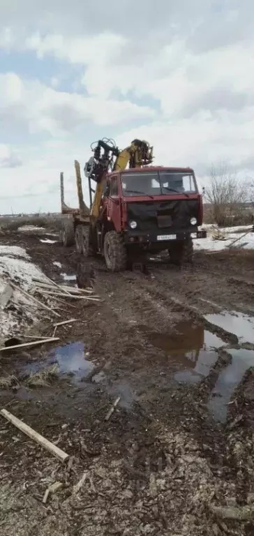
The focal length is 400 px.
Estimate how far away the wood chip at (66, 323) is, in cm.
634.4
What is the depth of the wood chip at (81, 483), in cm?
246.7
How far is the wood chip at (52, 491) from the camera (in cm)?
243.4
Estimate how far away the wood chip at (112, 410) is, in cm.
342.1
